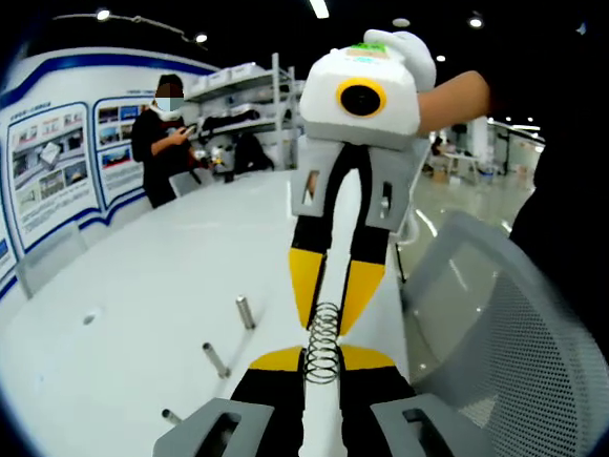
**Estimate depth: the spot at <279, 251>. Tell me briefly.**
Estimated at 19.8in.

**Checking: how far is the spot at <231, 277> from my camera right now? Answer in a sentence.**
That's 16.5in.

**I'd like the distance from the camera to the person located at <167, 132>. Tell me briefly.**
About 47.8in.

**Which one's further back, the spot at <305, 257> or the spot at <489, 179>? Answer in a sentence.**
The spot at <489, 179> sits farther back.

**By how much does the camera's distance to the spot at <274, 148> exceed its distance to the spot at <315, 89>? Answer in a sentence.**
It's 94.7in deeper.

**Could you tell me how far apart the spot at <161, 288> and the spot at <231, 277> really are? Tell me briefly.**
About 6.5in apart.

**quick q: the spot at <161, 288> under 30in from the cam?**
Yes

